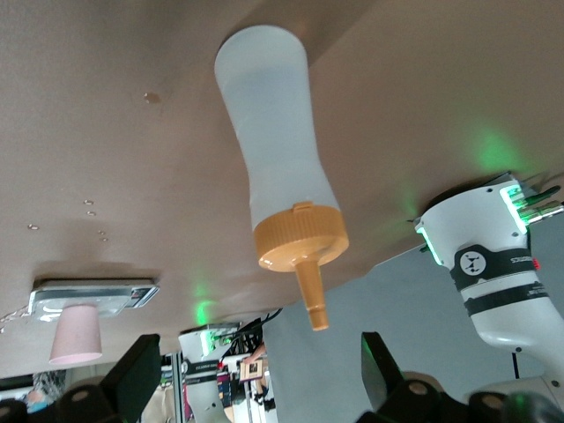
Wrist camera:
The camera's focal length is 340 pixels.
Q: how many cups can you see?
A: there's one cup.
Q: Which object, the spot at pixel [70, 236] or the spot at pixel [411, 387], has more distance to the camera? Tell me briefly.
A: The spot at pixel [70, 236].
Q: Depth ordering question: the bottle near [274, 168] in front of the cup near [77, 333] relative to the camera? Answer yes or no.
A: Yes
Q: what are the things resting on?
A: a plain brownish tabletop
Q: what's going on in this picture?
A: an upside-down view of a tabletop with a clear squeeze bottle with an orange top, a pink cup on a tray, and white robot arms with green lights nearby.
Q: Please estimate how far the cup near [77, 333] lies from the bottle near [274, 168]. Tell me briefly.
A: Close to 54.0 cm.
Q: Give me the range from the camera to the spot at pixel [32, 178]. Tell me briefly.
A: About 32.6 cm.
